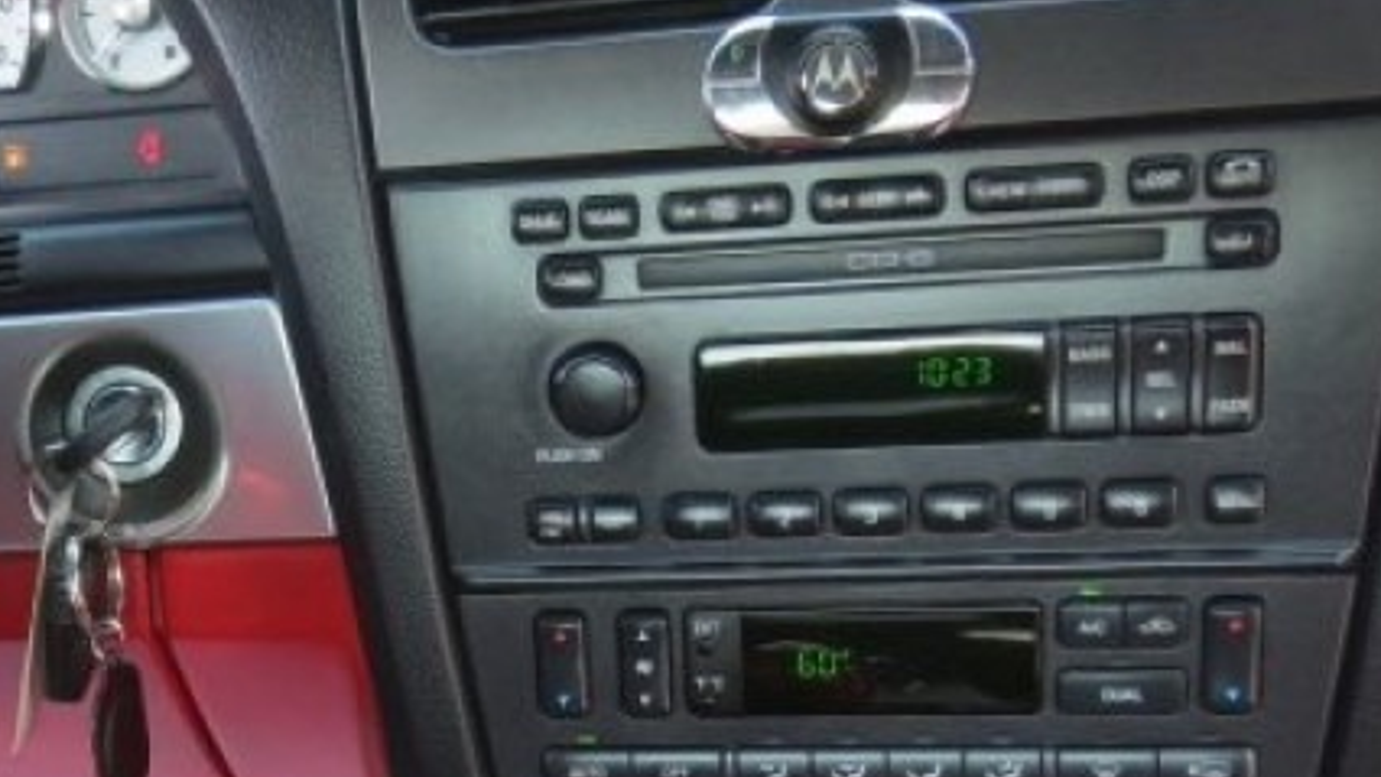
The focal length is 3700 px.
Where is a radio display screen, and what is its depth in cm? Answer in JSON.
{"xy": [872, 391], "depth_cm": 100.9}
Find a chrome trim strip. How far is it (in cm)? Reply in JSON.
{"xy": [121, 336], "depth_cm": 110.6}
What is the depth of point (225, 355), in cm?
109.8
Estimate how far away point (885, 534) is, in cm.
101.7
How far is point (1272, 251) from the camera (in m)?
0.970
